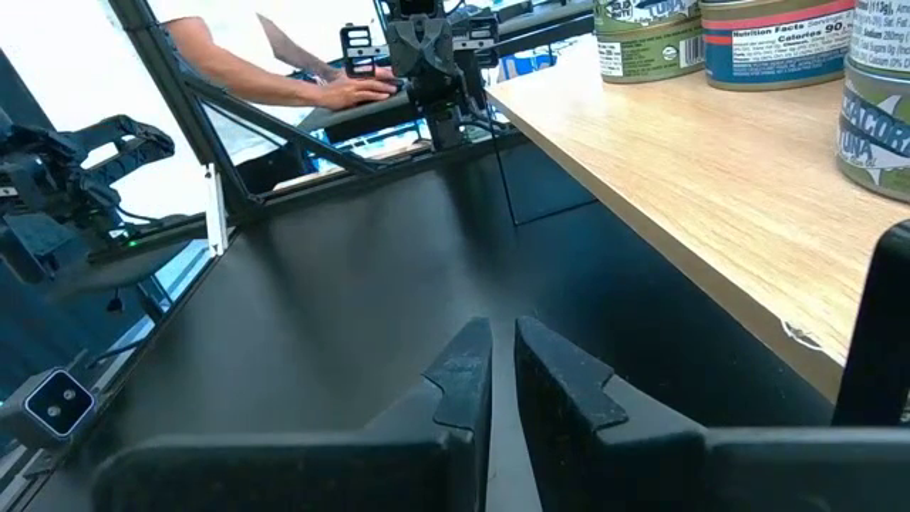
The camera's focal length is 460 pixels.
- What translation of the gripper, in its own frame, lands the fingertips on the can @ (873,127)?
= right 11.4 cm / up 4.4 cm / forward 4.8 cm
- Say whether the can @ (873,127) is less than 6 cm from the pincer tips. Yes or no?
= no
